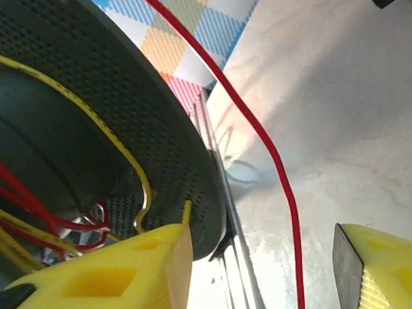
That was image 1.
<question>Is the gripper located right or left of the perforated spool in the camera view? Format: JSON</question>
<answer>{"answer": "right"}</answer>
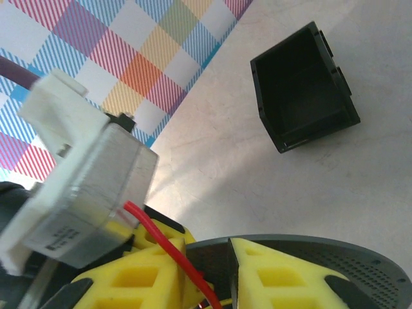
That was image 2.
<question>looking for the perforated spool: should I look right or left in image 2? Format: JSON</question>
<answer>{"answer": "right"}</answer>
